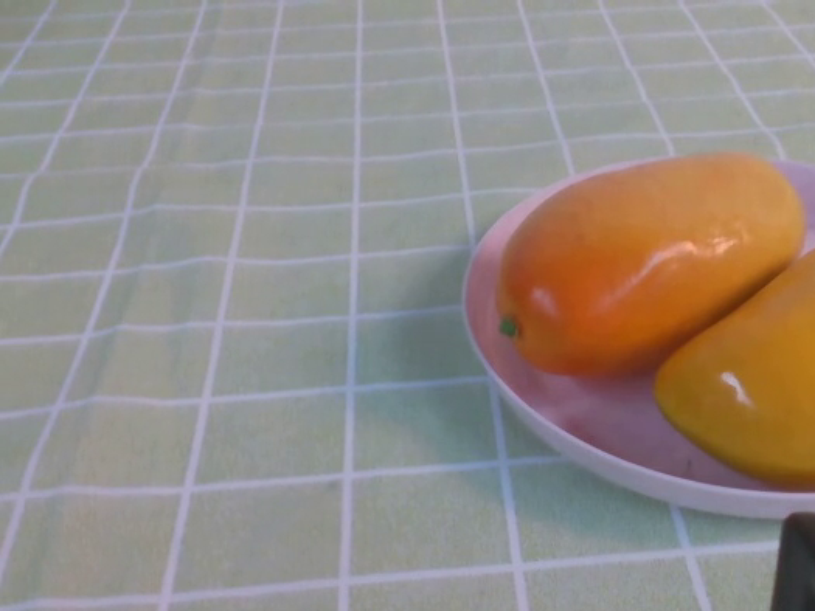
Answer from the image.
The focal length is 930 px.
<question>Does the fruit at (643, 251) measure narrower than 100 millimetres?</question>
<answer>yes</answer>
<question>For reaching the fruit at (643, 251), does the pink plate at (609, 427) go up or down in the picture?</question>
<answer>up</answer>
